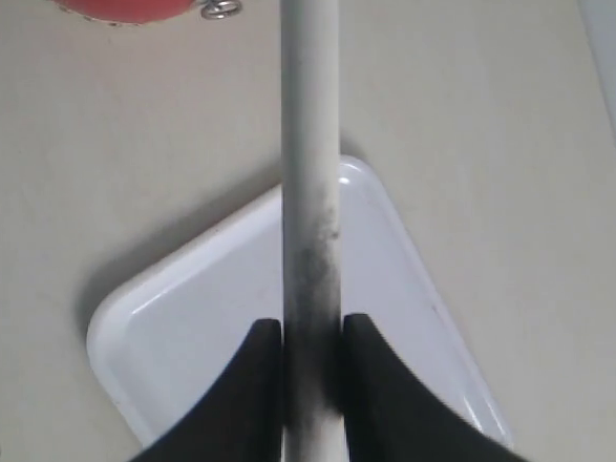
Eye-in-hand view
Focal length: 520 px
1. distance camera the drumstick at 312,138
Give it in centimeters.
10 cm
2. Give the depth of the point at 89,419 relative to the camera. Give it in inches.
11 in
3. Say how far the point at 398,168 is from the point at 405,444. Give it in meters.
0.29 m
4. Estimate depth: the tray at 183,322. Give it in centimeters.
29 cm
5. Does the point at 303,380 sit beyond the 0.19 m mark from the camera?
no
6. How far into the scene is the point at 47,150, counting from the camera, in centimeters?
26 cm
